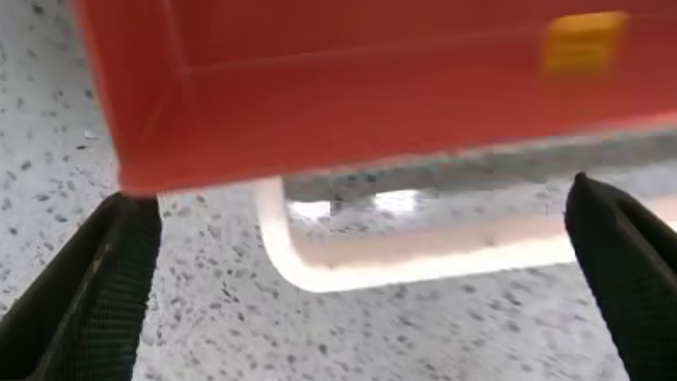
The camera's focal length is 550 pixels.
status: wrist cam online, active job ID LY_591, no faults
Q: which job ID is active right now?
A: The active job ID is LY_591.
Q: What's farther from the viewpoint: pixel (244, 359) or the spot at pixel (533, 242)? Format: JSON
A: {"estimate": "pixel (244, 359)"}
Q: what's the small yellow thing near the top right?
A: looks like a small block
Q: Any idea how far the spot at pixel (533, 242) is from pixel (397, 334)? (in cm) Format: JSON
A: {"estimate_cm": 7.0}
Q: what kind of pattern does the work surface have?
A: It's light grey with scattered darker grey speckles.
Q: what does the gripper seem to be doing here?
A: moving a red bin
